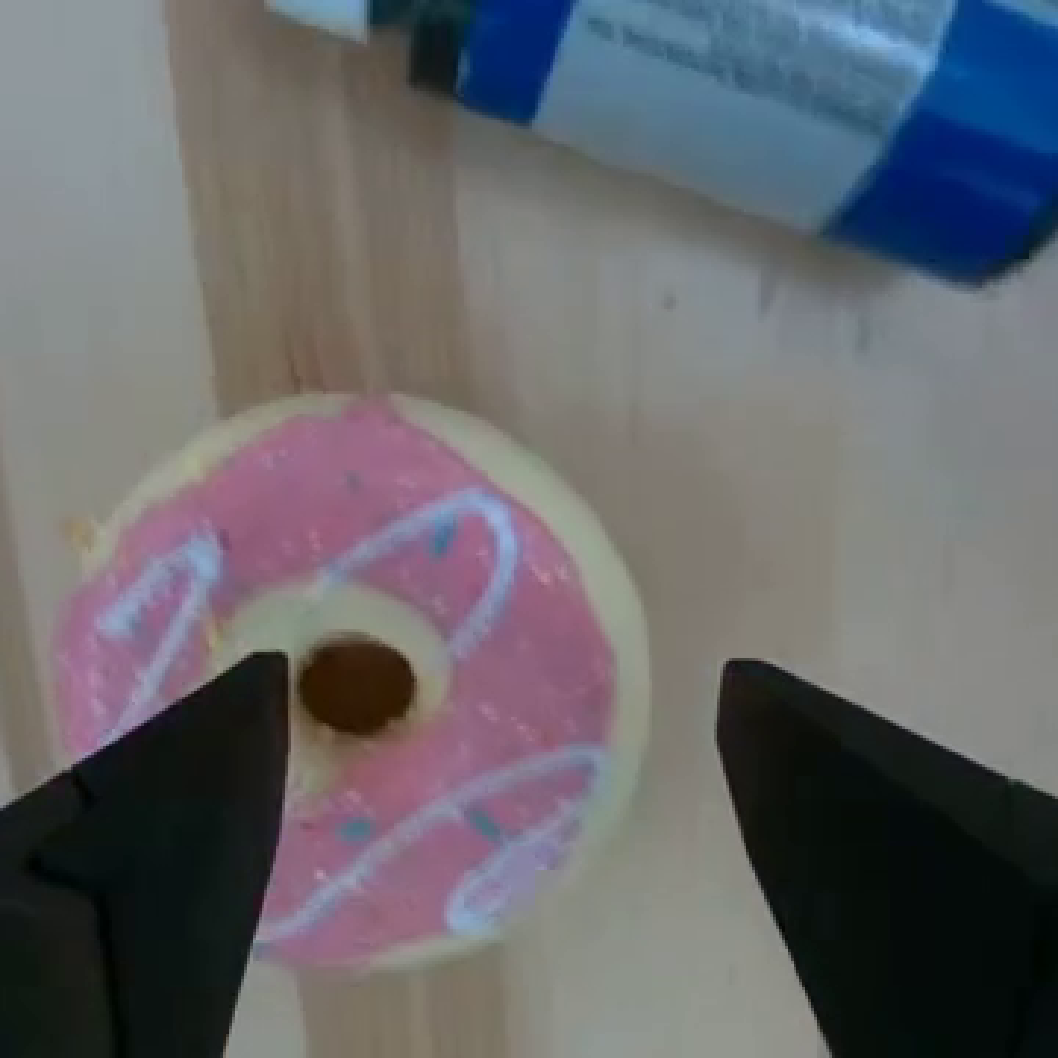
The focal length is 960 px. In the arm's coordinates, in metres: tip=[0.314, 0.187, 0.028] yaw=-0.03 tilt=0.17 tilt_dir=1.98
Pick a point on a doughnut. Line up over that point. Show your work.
Doughnut: pixel (354, 539)
Where the gripper would land: (508, 660)
Gap right in the image ≈ -0.020 m
Gap up in the image ≈ 0.016 m
Image right, in the arm's axes = (cos(yaw), sin(yaw)) = (cos(-0.03), sin(-0.03)) = (1.000, -0.030)
Image up, in the arm's axes = (-sin(yaw), cos(yaw)) = (0.030, 1.000)
Move = gap right × image right + gap up × image up = -0.020 × (1.000, -0.030) + 0.016 × (0.030, 1.000) = (-0.020, 0.017) m
New position = tip + move = (0.314, 0.187) + (-0.020, 0.017) = (0.294, 0.204) m
Length of the move = √((-0.020)² + 0.017²) = 0.026 m
Already lined up (within 0.02 m)? 0.026 ≥ 0.02, so no
